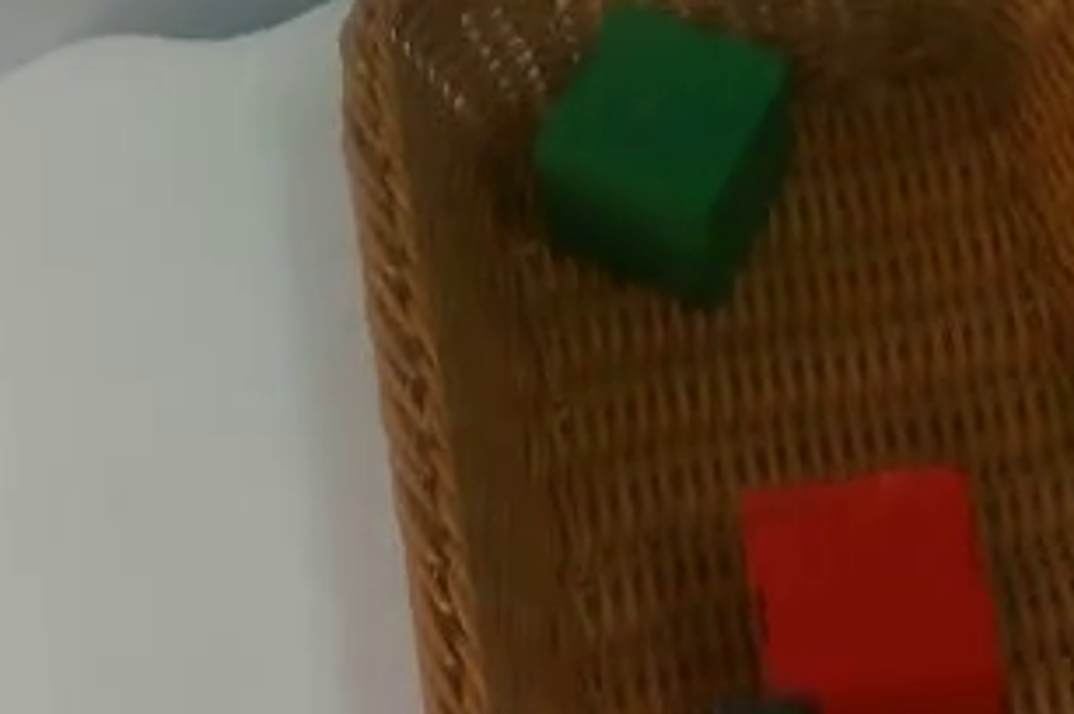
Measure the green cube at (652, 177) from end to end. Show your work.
True span ≈ 6.5 cm
Opposite edges: (618, 270), (707, 31)
Span in the image = sqrt((707 - 618)^2 + (270 - 31)^2) = 255 px
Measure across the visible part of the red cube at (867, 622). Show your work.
True span ≈ 4.8 cm
Opposite edges: (762, 637), (991, 605)
Span in the image = sqrt((991 - 762)^2 + (637 - 605)^2) = 231 px
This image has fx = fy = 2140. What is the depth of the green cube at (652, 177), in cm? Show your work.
Distance = focal length * true span / span in the image = 2140 * 6.5 / 255 = 54.5 cm
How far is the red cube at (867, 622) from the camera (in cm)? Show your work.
Distance = focal length * true span / span in the image = 2140 * 4.8 / 231 = 44.5 cm
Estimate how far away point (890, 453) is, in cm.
52.6
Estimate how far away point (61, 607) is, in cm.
53.2
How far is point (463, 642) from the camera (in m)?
0.450
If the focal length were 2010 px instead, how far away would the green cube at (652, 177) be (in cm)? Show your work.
Distance = focal length * true span / span in the image = 2010 * 6.5 / 255 = 51.2 cm
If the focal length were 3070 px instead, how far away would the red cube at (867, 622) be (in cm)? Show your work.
Distance = focal length * true span / span in the image = 3070 * 4.8 / 231 = 63.8 cm
